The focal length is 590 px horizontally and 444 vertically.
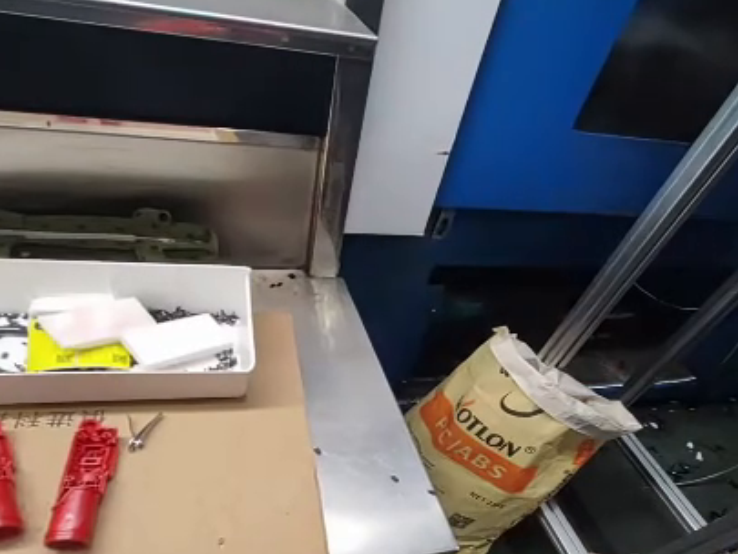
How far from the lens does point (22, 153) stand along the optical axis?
2.358 feet

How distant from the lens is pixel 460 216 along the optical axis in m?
0.997

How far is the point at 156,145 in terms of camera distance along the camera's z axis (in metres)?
0.730

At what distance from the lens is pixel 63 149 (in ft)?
2.356

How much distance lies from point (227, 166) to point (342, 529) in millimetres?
547

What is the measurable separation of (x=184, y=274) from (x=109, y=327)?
12.1 cm

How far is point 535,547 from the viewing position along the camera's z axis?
1176 millimetres

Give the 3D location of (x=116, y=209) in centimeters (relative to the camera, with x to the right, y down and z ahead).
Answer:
(-28.2, -9.4, 74.1)

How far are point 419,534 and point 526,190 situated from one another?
0.649 metres

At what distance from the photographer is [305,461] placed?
567 millimetres

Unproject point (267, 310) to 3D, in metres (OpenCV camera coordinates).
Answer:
(-0.130, 0.061, 0.793)

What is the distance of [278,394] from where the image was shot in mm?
646

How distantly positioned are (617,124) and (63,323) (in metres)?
0.803

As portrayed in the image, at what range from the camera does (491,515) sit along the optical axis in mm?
1048

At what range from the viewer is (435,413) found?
1089 millimetres

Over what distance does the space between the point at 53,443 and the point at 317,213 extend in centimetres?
47.3

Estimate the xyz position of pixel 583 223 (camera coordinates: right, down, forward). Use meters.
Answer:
(0.372, -0.119, 1.041)
